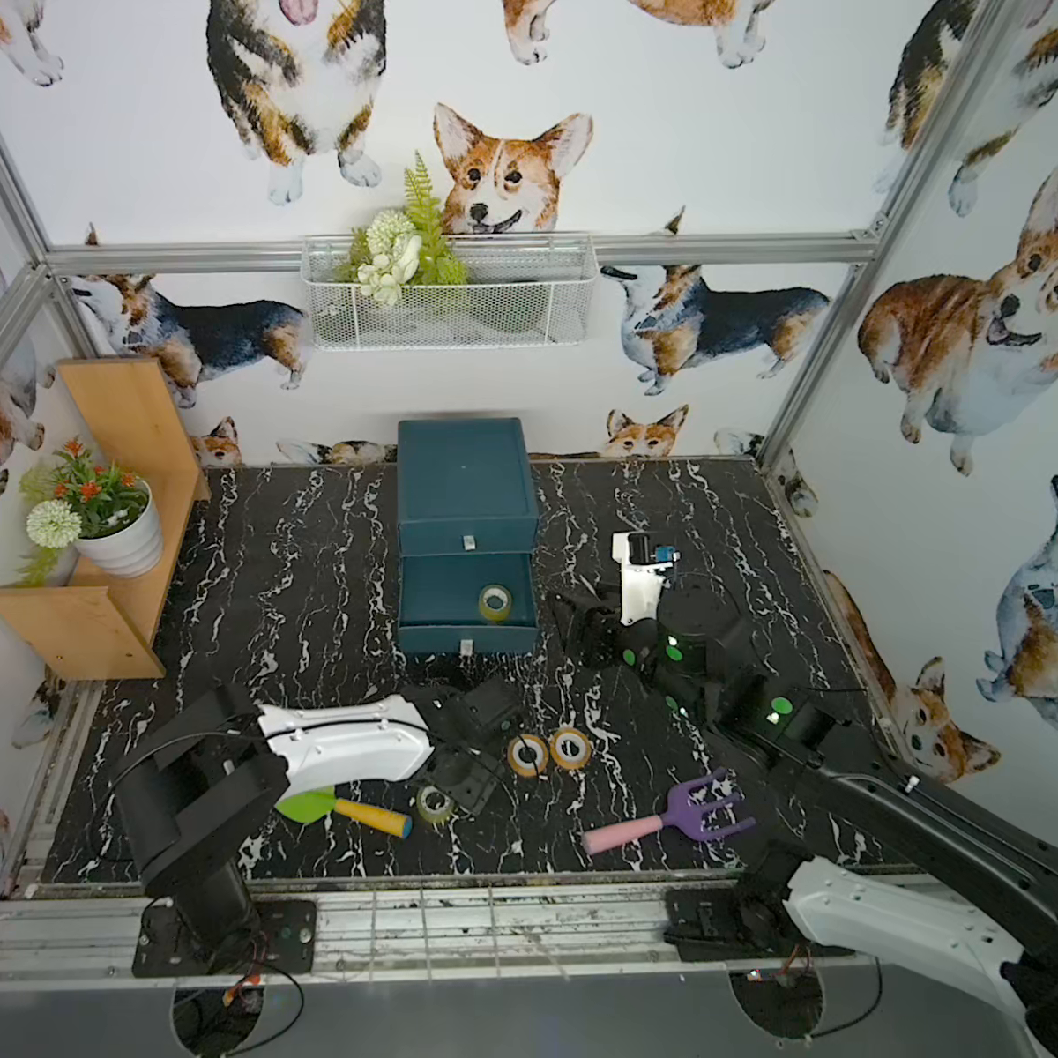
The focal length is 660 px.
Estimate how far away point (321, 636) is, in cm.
101.3
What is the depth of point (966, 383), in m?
0.833
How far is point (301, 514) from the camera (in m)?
1.175
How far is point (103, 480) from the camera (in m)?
0.910
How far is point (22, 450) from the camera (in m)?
0.894
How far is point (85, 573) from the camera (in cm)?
99.1
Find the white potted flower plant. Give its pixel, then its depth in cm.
(75, 504), 88.6 cm
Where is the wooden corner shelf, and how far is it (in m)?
(93, 625), 0.834 m
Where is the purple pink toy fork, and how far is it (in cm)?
(688, 815), 83.9 cm
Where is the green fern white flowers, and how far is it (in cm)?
(396, 249), 80.7 cm
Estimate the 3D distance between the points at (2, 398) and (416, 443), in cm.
54.9
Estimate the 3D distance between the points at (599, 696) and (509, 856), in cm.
25.4
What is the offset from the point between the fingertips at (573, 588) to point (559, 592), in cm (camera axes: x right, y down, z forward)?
-2.4, 0.0, -3.9
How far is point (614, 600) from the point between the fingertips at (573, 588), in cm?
9.6
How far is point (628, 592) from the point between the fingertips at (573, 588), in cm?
10.5
